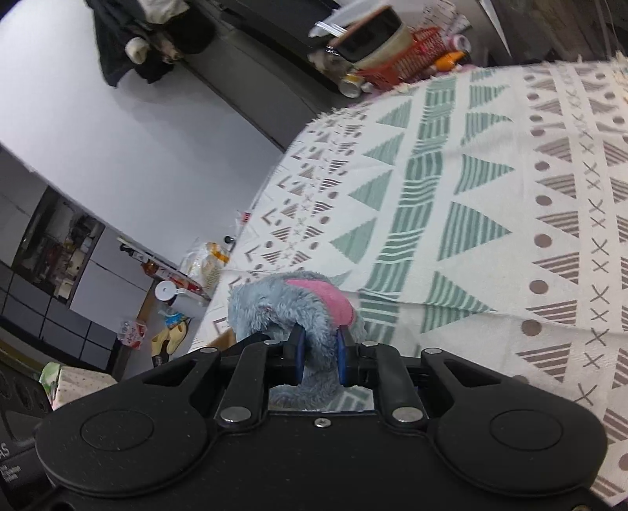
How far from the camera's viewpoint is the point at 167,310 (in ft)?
5.28

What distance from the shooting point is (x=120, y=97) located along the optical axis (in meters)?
1.00

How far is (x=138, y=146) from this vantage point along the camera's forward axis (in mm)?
1127

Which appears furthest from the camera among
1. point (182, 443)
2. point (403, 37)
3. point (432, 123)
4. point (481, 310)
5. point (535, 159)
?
point (403, 37)

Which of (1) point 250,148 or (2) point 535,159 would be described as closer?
(2) point 535,159

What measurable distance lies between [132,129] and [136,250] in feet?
2.25

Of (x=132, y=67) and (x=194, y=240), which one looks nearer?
(x=132, y=67)

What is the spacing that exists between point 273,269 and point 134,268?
2242mm

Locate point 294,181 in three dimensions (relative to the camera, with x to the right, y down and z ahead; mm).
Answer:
(-55, -154, 565)

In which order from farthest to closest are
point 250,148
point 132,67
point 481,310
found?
point 250,148, point 132,67, point 481,310

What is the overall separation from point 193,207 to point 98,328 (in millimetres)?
2065

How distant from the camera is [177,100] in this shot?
1.22 metres

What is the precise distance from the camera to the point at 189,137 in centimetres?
130.0

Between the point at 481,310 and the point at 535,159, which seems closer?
the point at 481,310

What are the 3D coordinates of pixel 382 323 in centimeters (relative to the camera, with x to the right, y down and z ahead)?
(6.0, 6.4, 28.7)

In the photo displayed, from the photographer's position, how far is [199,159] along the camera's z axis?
135.2cm

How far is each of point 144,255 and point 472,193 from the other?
165.9 centimetres

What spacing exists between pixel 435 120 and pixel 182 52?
47.48 inches

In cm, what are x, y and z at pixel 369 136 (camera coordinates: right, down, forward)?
(8.0, -21.0, 46.8)

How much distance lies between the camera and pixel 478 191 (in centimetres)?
27.5

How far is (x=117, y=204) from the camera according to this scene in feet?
3.61

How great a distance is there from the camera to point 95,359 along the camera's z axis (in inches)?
87.03

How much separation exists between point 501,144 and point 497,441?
1.101 feet
